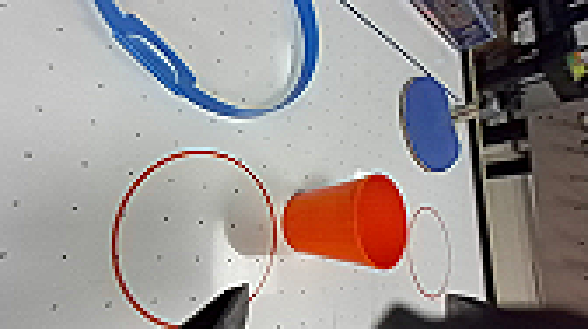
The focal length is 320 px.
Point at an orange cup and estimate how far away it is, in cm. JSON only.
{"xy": [344, 222], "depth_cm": 21.5}
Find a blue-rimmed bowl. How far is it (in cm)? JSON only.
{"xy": [218, 61], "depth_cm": 25.7}
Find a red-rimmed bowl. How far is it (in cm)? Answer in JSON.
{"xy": [187, 232], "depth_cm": 21.7}
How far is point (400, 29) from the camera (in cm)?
48.5
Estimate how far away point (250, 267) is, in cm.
24.4
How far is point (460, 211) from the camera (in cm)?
52.7
